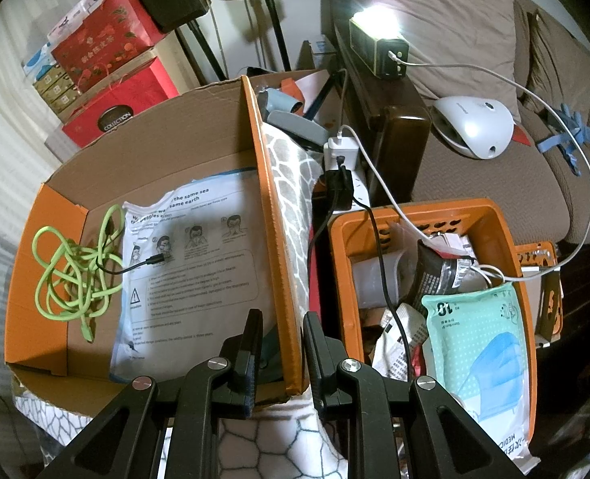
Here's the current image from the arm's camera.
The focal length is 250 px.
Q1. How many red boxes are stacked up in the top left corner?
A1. Two red boxes

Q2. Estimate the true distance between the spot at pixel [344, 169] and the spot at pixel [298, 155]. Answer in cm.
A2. Close to 9.3 cm.

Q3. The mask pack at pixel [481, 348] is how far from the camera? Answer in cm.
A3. Roughly 17.5 cm from the viewpoint.

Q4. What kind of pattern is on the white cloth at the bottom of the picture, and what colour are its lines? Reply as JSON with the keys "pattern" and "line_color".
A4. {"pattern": "irregular net-like cells", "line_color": "dark blue"}

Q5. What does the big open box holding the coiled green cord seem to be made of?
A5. Corrugated cardboard

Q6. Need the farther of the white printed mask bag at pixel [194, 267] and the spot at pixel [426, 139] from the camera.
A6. Farther: the spot at pixel [426, 139]

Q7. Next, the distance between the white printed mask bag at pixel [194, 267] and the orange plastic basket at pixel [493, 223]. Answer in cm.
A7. Estimated: 35.7 cm.

